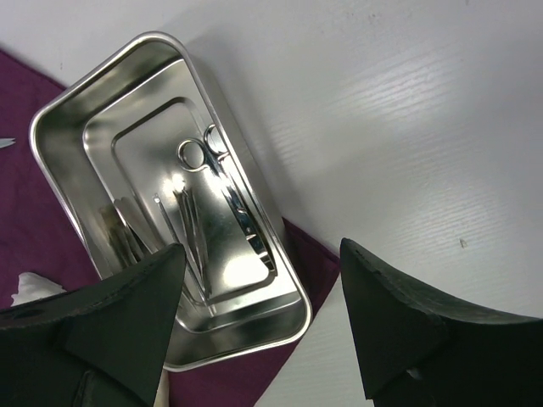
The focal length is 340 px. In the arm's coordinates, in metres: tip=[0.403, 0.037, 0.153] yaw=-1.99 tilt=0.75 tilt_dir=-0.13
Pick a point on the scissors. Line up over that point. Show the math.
Scissors: pixel (214, 157)
Going straight down, the gripper lands at: (307, 205)
Offset right in the image ≈ -0.074 m
Offset up in the image ≈ 0.039 m
Image right, in the arm's axes = (cos(yaw), sin(yaw)) = (cos(-1.99), sin(-1.99)) = (-0.407, -0.913)
Image up, in the arm's axes = (-sin(yaw), cos(yaw)) = (0.913, -0.407)
Move = offset right × image right + offset up × image up = -0.074 × (-0.407, -0.913) + 0.039 × (0.913, -0.407) = (0.066, 0.052) m
Target = tip + move = (0.403, 0.037) + (0.066, 0.052) = (0.469, 0.089) m
Length of the move = √(0.066² + 0.052²) = 0.084 m
Already lined up (within 0.02 m)? 0.084 ≥ 0.02, so no
